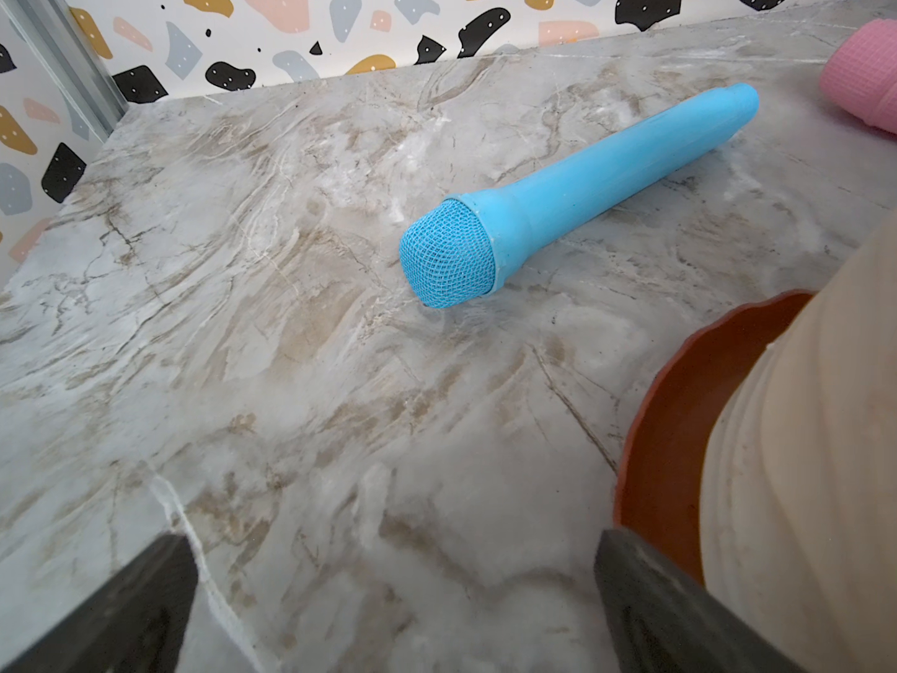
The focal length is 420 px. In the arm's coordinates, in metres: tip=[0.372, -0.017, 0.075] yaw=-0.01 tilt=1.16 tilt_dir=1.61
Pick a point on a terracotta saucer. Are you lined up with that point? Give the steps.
Terracotta saucer: pixel (658, 488)
Spot straight below the gripper: (418, 598)
Error right in the picture ≈ 0.089 m
Error up in the picture ≈ 0.029 m
Picture right, in the arm's axes = (cos(yaw), sin(yaw)) = (cos(-0.01), sin(-0.01)) = (1.000, -0.010)
Picture up, in the arm's axes = (-sin(yaw), cos(yaw)) = (0.010, 1.000)
Move = error right · picture right + error up · picture up = 0.089 · (1.000, -0.010) + 0.029 · (0.010, 1.000) = (0.089, 0.028) m
Goal = tip + move = (0.372, -0.017) + (0.089, 0.028) = (0.461, 0.011) m
Distance to move = √(0.089² + 0.028²) = 0.093 m
Lined up (within 0.02 m)? 0.093 ≥ 0.02, so no
